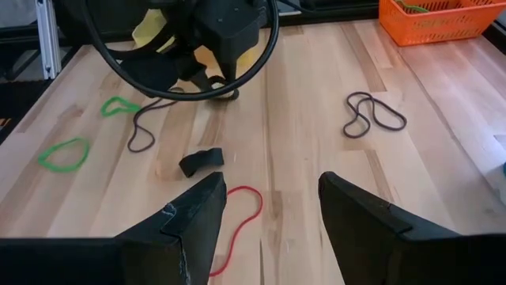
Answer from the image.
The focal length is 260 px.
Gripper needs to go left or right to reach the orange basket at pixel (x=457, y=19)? Confirmed: right.
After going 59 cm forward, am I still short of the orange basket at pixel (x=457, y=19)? no
